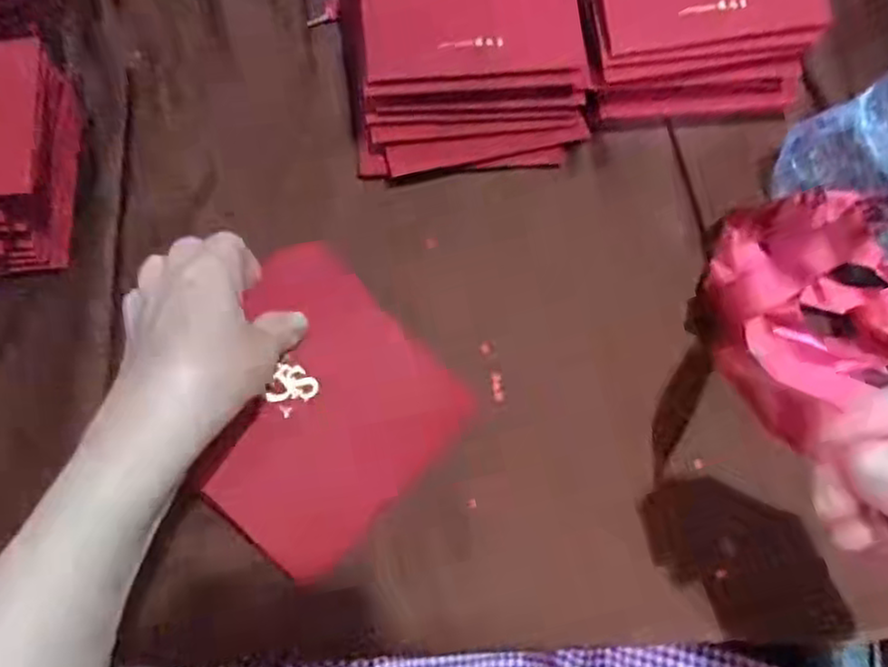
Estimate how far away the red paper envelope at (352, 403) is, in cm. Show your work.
Edge pixels: (392, 317), (212, 504)
True size ≈ 14.6 cm
Size in pixels = √((392 - 212)² + (504 - 317)²) = 260 px
Focal length ≈ 710 px
Depth = focal length × true size / size in pixels = 710 × 14.6 / 260 = 39.9 cm
